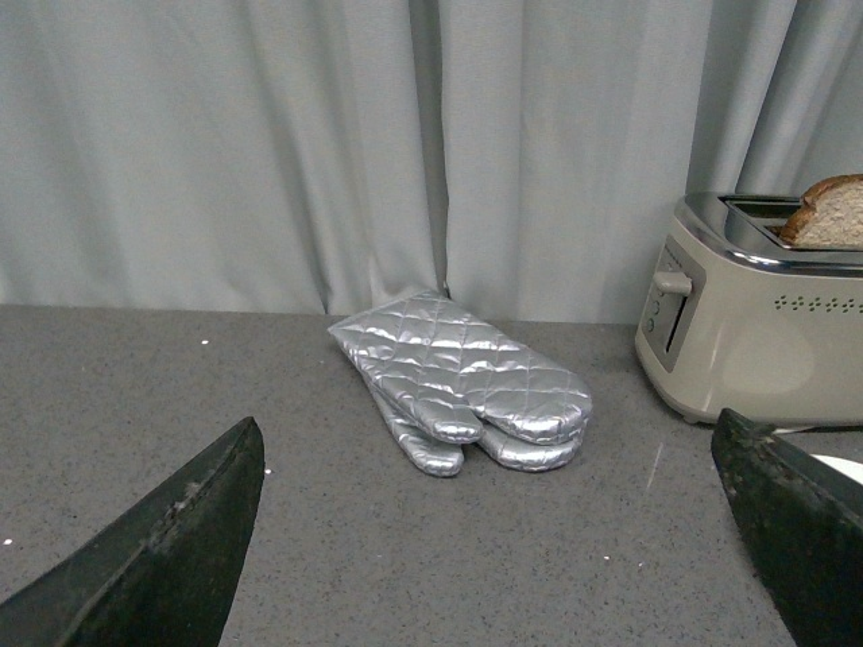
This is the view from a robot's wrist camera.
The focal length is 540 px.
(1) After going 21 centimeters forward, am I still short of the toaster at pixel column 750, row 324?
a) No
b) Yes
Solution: b) Yes
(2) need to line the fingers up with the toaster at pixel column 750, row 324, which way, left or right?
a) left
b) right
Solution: b) right
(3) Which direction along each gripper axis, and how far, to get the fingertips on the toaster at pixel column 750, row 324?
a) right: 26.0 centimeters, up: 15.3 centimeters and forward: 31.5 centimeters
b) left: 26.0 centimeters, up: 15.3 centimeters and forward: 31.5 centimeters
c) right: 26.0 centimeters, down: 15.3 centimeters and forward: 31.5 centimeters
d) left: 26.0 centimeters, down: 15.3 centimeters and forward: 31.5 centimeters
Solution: c) right: 26.0 centimeters, down: 15.3 centimeters and forward: 31.5 centimeters
